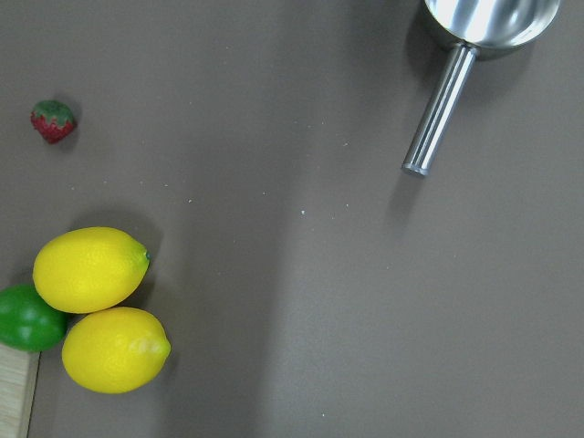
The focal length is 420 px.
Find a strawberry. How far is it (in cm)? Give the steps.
Location: (51, 116)
Edges: (38, 131), (66, 106)
Span in pixels = sqrt((66 - 38)**2 + (131 - 106)**2) = 38 px
True span ~ 3.1 cm
Depth = focal length * true span / span in pixels = 420 * 3.1 / 38 = 34.3 cm
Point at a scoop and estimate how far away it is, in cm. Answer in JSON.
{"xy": [475, 29], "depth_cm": 30.0}
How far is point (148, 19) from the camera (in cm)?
35.5
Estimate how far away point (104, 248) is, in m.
0.32
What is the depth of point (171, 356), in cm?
37.3
